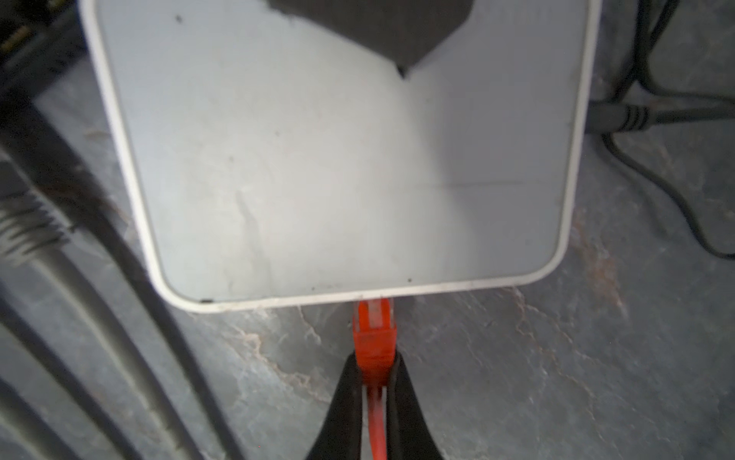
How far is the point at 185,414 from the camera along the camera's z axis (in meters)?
0.096

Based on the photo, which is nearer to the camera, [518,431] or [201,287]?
[201,287]

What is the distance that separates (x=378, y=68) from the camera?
5.6 cm

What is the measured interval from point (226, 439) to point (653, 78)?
18.9 centimetres

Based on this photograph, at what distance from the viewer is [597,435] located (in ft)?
0.383

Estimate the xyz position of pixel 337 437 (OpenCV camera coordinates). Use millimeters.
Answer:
(-8, 47, 60)

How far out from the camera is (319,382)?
0.097 meters

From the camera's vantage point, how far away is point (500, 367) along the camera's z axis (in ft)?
0.338

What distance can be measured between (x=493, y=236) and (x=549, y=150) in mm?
24

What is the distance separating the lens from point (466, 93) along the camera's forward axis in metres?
0.059

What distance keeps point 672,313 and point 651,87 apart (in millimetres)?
85

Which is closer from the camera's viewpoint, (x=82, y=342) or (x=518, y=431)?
(x=82, y=342)

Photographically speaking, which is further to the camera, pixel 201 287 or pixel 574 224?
pixel 574 224

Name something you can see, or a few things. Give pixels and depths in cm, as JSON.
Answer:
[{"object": "white switch", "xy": [338, 159], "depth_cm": 6.1}, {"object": "small plug", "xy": [373, 331], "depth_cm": 7.7}]

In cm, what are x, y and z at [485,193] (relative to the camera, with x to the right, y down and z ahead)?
(2.8, -0.6, 6.4)

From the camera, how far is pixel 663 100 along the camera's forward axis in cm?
8.3

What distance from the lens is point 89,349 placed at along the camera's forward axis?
86 mm
